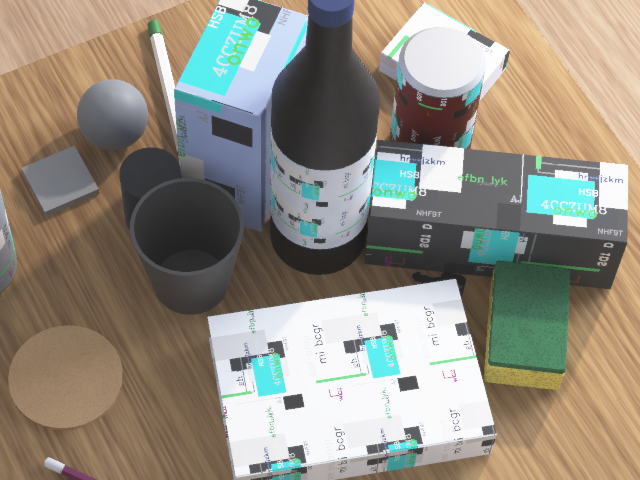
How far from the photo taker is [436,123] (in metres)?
1.315

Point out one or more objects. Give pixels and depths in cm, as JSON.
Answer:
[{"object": "can", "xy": [438, 88], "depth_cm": 128.5}, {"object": "ball", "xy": [112, 114], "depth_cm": 134.9}]

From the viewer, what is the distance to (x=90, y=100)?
135.5 centimetres

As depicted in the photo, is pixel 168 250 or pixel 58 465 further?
pixel 168 250

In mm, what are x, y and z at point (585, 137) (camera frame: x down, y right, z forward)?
(-84, 218, 1414)

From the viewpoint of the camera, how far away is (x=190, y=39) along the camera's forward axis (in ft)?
4.766

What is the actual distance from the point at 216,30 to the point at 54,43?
4.171ft

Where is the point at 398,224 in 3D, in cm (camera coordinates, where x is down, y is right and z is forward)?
(-1.2, 5.9, 129.0)

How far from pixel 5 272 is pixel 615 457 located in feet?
1.568

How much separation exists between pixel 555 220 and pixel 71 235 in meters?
0.377

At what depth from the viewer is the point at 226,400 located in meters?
1.245

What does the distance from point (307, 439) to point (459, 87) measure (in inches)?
11.25

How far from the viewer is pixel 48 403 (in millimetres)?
1274

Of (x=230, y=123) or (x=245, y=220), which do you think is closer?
(x=230, y=123)

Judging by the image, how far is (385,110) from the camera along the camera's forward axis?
55.97 inches

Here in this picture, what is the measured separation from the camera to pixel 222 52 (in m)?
1.249

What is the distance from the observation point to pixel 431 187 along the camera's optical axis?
4.262ft
